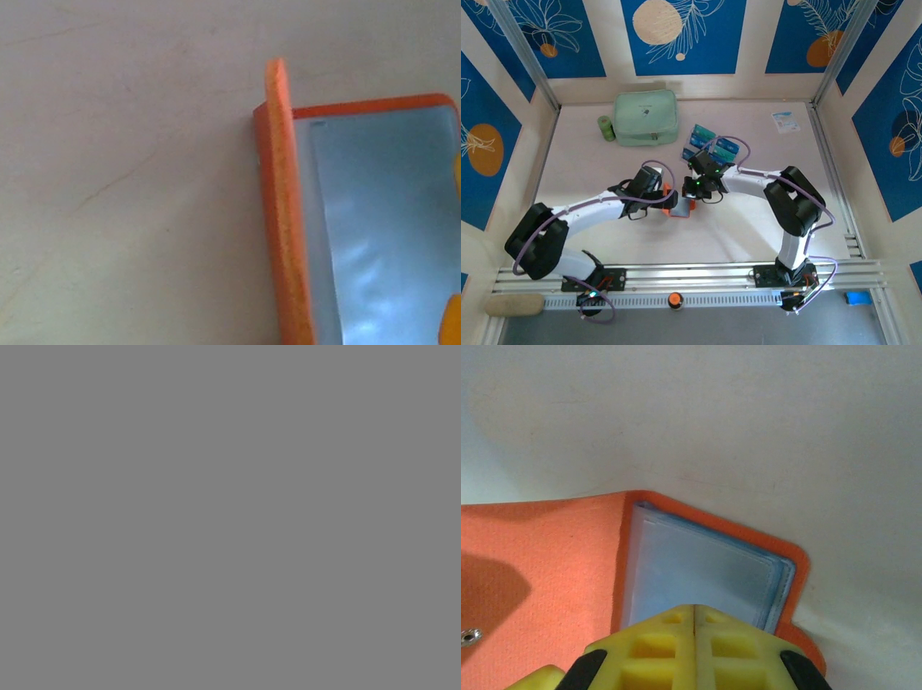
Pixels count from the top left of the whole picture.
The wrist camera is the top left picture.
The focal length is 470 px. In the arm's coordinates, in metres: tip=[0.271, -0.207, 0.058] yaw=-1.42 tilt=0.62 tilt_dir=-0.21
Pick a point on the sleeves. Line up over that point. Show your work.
Sleeves: pixel (393, 266)
Spot straight below the gripper: (167, 286)
Error right in the image ≈ 0.063 m
Error up in the image ≈ 0.005 m
Image right, in the arm's axes = (cos(yaw), sin(yaw)) = (cos(-1.42), sin(-1.42)) = (0.150, -0.989)
Image up, in the arm's axes = (-sin(yaw), cos(yaw)) = (0.989, 0.150)
Move = error right × image right + error up × image up = 0.063 × (0.150, -0.989) + 0.005 × (0.989, 0.150) = (0.014, -0.062) m
Target = tip + move = (0.271, -0.207) + (0.014, -0.062) = (0.285, -0.269) m
Distance to move = √(0.014² + (-0.062)²) = 0.064 m
Lined up before the move (within 0.02 m)? 0.064 ≥ 0.02, so no
